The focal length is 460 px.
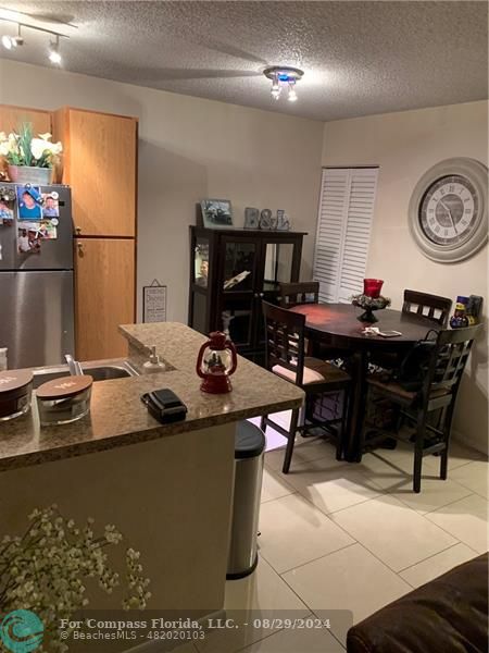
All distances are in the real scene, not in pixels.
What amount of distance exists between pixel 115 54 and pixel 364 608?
3.23 meters

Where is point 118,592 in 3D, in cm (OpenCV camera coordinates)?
(-41, 88, 153)

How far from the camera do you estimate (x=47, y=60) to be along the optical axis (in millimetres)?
3074

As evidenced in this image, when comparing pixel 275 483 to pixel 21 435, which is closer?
pixel 21 435

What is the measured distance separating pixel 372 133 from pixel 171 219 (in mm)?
1929

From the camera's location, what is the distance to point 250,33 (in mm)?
2291

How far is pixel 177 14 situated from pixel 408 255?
2549 mm

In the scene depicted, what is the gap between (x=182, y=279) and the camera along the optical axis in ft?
13.8

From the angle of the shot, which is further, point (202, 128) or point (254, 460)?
point (202, 128)

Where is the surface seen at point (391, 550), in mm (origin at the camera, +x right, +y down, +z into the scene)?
(730, 1108, 2305)

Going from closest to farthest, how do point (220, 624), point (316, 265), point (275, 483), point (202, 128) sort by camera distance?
point (220, 624) → point (275, 483) → point (202, 128) → point (316, 265)

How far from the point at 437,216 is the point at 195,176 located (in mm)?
2029

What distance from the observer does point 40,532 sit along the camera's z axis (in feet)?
2.89

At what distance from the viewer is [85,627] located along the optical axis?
1.48m

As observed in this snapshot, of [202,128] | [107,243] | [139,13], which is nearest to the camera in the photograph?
[139,13]

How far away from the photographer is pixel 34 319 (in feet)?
10.0

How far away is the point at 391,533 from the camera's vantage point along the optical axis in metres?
2.43

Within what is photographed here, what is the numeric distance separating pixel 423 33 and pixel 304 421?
246 cm

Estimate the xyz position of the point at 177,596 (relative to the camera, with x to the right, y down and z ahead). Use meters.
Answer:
(-0.24, 0.96, 1.66)

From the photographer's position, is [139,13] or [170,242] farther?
[170,242]

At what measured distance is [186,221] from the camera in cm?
411

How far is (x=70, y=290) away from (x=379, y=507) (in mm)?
2376

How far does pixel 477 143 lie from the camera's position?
3291mm
